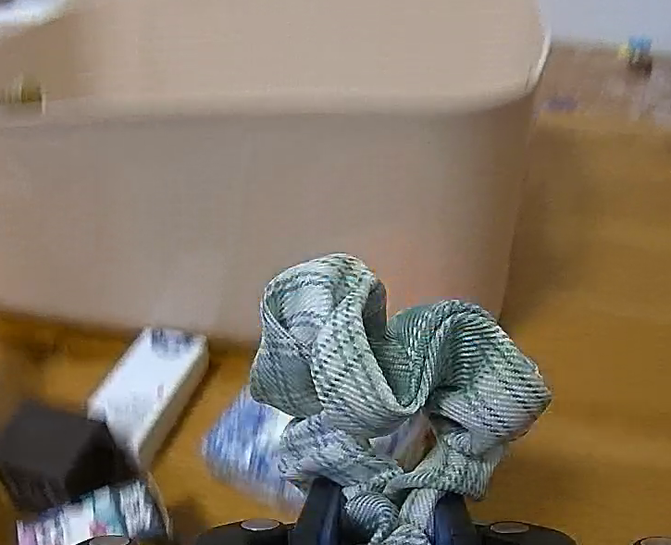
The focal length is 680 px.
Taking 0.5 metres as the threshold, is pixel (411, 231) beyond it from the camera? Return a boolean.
false
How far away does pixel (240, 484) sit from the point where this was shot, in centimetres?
about 23.2 centimetres
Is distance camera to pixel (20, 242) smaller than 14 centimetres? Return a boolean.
false
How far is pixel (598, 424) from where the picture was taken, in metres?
about 0.246 metres
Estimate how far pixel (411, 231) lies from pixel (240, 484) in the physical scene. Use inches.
about 4.1 inches
